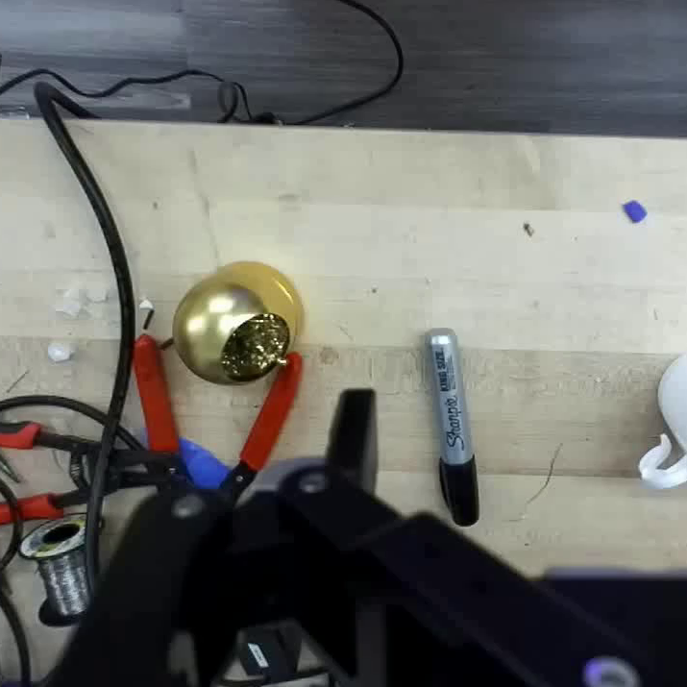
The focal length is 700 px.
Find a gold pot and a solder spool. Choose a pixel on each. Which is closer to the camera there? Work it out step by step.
Gold pot: pixel (237, 320), depth ≈ 39.1 cm
Solder spool: pixel (54, 543), depth ≈ 46.5 cm
Depths: 39.1 < 46.5
Closer to the camera: gold pot
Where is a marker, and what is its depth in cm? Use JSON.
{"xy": [459, 490], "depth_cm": 47.5}
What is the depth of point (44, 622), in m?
0.478
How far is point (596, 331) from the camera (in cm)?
46.0
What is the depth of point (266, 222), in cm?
43.8
